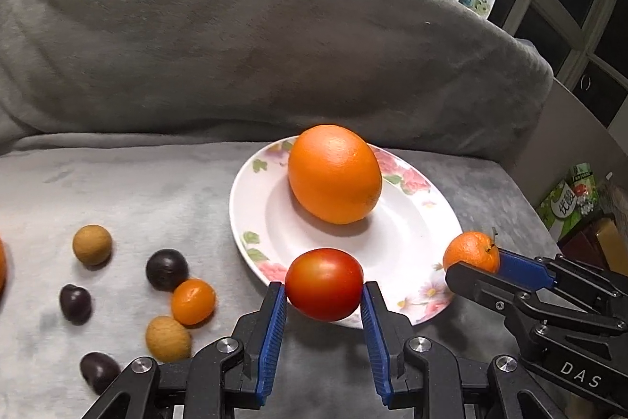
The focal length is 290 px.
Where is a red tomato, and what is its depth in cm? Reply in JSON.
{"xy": [324, 284], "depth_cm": 11.1}
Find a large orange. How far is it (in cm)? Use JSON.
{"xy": [334, 175], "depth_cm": 18.9}
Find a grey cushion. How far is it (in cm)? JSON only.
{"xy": [235, 43], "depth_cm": 19.1}
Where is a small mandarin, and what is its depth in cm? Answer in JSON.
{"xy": [192, 301], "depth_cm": 14.4}
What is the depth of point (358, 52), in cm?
23.1
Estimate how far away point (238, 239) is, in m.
0.164
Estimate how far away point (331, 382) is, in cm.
15.0
